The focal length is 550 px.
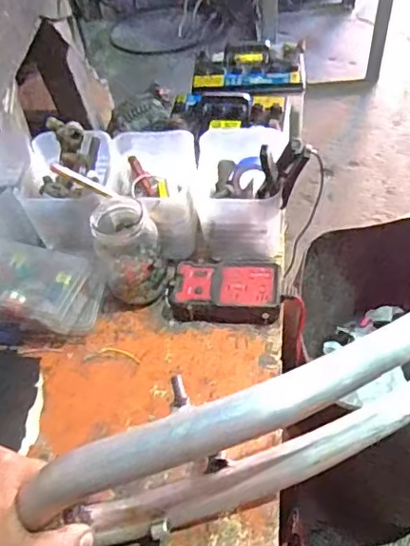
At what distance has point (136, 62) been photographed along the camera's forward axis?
5.811 feet

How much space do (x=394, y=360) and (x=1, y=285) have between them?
39.4 cm

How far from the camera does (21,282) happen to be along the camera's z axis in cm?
56.2

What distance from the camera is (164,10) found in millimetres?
1926

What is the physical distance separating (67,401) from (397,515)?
607mm

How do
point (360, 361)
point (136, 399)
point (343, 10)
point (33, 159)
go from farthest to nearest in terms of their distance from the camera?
point (343, 10) > point (33, 159) > point (136, 399) > point (360, 361)

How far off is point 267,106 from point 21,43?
0.51 metres

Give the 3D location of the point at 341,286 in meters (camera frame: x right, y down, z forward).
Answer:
(0.211, 0.024, 0.845)

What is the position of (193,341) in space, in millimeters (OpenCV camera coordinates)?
(-11, 68, 541)

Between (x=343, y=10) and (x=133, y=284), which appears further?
(x=343, y=10)

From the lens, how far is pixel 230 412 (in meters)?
0.34

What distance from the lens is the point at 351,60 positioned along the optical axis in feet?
5.32

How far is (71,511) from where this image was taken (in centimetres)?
40.6

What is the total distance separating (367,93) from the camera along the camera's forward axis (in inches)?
58.95

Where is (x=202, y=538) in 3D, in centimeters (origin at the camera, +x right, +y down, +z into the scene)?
(-0.2, 21.1, 42.8)

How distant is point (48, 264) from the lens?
0.55 m

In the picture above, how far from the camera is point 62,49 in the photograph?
1.10 m

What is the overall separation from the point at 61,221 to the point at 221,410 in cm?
31.4

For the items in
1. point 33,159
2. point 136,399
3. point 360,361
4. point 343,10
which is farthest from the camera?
point 343,10

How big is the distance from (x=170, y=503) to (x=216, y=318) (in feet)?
0.58

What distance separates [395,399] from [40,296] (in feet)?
1.13

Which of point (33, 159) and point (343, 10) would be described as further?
point (343, 10)

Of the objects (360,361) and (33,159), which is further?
(33,159)
